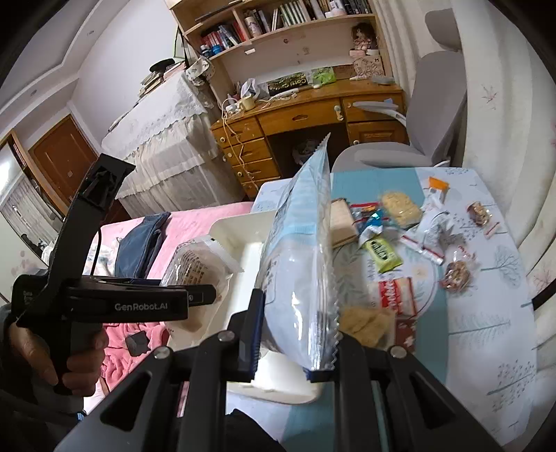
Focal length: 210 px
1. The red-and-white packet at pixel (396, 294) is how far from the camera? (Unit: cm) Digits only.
29.0
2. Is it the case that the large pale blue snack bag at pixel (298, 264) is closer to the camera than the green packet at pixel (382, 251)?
Yes.
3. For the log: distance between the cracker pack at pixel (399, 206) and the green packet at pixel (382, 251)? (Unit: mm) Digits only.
107
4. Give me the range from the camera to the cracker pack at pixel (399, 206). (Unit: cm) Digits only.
37.0
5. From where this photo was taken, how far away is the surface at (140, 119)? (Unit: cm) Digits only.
129.3
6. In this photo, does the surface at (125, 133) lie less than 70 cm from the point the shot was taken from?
No.
